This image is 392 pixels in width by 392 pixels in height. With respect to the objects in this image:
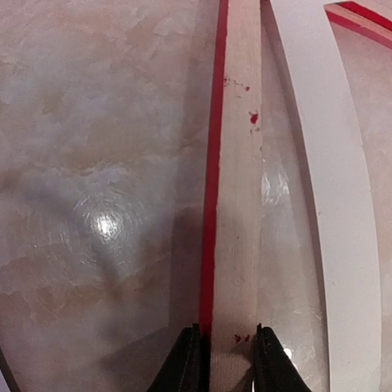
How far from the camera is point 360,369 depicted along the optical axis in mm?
110

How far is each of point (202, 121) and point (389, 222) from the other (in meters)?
0.109

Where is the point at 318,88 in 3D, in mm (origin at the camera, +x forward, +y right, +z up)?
(132, 62, 56)

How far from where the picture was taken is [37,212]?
0.099 m

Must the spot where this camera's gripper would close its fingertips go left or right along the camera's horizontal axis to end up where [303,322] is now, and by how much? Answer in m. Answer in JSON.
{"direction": "right", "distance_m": 0.035}

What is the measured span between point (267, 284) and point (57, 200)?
8.8cm

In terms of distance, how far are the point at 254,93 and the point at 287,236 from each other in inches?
2.32

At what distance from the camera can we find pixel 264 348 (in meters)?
0.074

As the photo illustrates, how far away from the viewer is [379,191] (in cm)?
12.8

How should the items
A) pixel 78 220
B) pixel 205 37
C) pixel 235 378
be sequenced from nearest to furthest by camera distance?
pixel 235 378
pixel 78 220
pixel 205 37

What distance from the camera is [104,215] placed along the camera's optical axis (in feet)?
0.340

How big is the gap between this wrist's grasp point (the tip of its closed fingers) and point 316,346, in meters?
0.048

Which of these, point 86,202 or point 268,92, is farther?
point 268,92

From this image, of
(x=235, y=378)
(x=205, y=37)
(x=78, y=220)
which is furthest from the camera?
(x=205, y=37)

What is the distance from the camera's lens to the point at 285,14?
13.8 cm

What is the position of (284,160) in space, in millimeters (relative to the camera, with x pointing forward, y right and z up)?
(121, 38, 16)

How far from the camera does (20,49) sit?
0.108m

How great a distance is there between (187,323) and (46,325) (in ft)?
0.178

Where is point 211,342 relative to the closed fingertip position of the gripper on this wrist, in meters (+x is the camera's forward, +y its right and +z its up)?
(-0.011, -0.006, 0.005)

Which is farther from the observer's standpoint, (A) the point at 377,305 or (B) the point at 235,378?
(A) the point at 377,305

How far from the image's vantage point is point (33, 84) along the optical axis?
10.7 centimetres

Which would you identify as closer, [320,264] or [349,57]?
[320,264]

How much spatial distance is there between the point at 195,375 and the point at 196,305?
1.28 inches

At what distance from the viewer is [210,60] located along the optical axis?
0.405 ft

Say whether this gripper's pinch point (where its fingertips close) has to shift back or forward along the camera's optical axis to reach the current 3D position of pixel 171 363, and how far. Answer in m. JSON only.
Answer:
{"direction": "back", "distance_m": 0.024}

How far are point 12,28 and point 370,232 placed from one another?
8.17 inches

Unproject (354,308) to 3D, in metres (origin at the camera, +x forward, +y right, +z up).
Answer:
(0.115, 0.074, -0.054)
